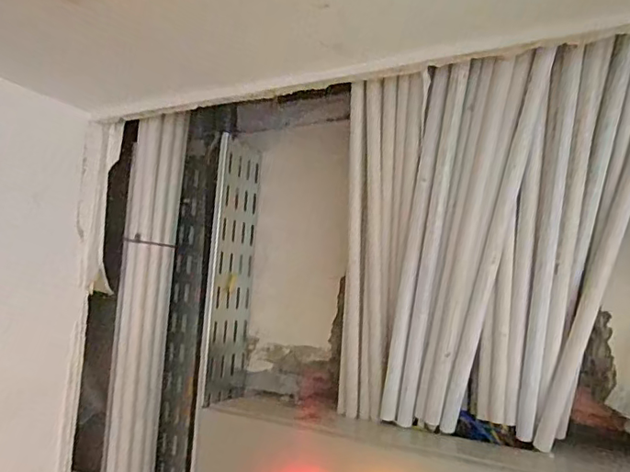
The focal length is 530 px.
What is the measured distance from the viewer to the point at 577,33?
0.51 m

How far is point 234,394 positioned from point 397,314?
12.13 inches

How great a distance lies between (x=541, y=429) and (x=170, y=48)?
77.9cm

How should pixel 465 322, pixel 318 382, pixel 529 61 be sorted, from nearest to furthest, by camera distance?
1. pixel 529 61
2. pixel 465 322
3. pixel 318 382

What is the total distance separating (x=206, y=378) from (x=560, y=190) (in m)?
0.53

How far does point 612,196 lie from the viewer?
22.82 inches

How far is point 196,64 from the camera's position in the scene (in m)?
0.91

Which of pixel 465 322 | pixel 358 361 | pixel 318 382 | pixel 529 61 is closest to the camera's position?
pixel 529 61

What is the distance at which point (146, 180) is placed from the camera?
33.26 inches

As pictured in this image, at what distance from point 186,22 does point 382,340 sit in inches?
23.47

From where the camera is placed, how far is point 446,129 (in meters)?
0.62

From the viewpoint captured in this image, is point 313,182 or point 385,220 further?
point 313,182

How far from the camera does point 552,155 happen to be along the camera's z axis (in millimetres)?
578

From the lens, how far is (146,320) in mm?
836

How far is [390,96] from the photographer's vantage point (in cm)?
64.8

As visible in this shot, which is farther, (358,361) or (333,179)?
(333,179)

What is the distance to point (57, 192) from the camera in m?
0.80

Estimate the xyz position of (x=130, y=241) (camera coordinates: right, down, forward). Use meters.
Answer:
(-0.291, 0.008, 0.832)

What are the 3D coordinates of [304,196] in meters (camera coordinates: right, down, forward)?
(-0.017, -0.064, 0.861)

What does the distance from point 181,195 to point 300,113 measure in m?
0.25

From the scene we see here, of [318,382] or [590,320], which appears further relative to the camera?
[318,382]

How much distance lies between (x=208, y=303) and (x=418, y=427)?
0.34 meters

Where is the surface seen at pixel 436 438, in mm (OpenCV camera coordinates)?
(153, 255, 664)
